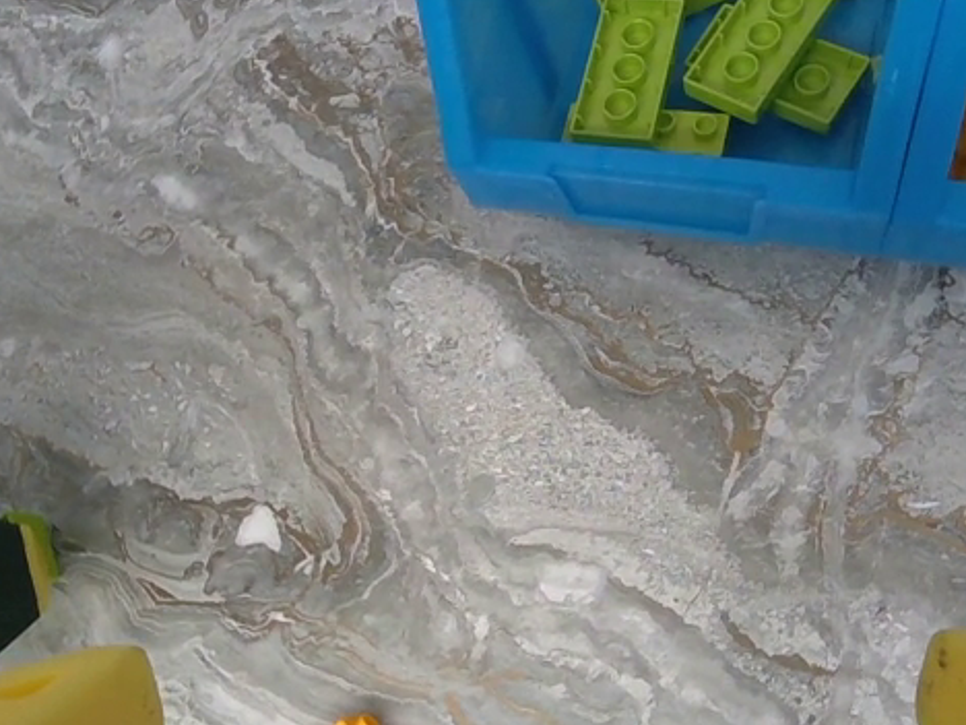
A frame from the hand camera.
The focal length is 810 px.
Q: Along the gripper frame's vertical axis, how far is the blue bin at pixel (510, 13) from where the gripper points in cm?
A: Up: 6.5 centimeters
Q: How far across, left or right, is the blue bin at pixel (510, 13) from the jaws in cm?
A: Left: 0.7 centimeters
Q: what is distance of the blue bin at pixel (510, 13) to the camera
[cm]
A: Approx. 29.4 centimeters
